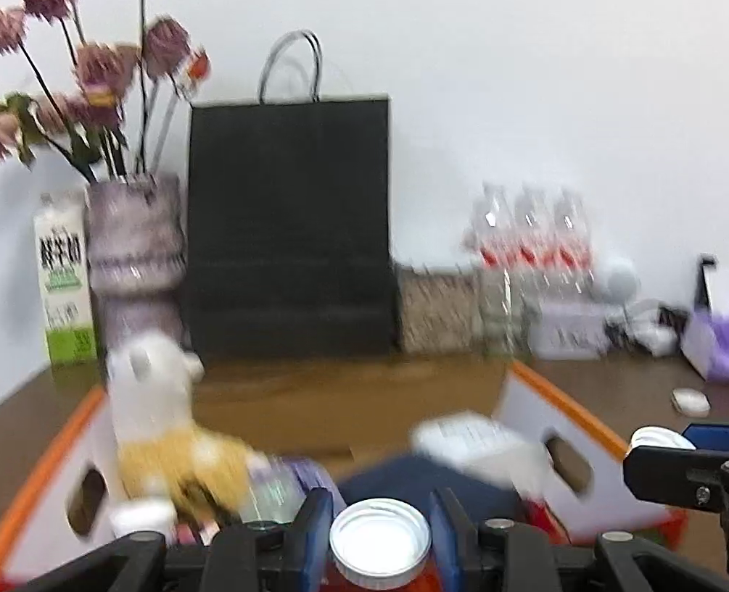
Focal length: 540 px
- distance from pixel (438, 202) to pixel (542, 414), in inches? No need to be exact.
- roughly 18 in
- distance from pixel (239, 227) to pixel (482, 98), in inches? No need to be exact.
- roughly 16 in
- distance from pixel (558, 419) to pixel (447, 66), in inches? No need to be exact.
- roughly 23 in
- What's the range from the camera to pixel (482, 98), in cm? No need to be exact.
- 75 cm from the camera.
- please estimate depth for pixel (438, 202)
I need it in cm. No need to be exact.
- 77 cm or so.
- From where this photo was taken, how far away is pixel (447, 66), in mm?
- It's 736 mm away.
